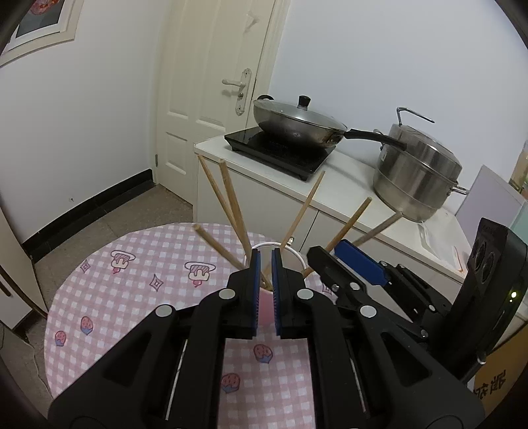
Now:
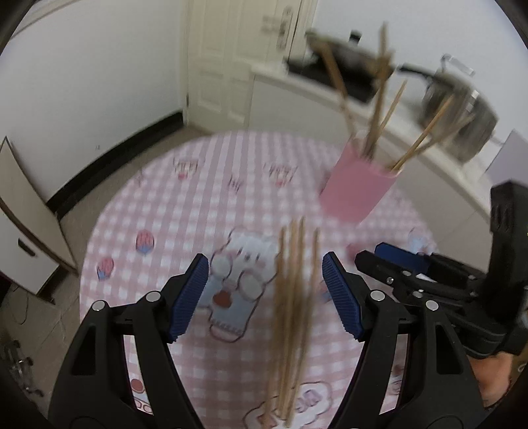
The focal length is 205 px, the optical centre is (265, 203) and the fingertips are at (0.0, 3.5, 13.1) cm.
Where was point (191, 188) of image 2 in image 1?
[121, 283]
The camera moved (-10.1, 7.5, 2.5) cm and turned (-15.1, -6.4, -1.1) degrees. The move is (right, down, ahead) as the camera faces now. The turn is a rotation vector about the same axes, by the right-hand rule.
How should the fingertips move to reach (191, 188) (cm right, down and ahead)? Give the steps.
Same point in image 1: (121, 283)
Lens distortion: too large to triangulate
Depth ≈ 28.1 cm
Right of the camera ≈ -10.7 cm
Down from the camera ≈ -2.2 cm
From the fingertips = (right, down, depth) − fingertips = (-10.7, -2.2, 28.1) − (0.0, 3.5, 13.1) = (-10.7, -5.7, 15.0) cm
Would closing now pinch that exact spot? no
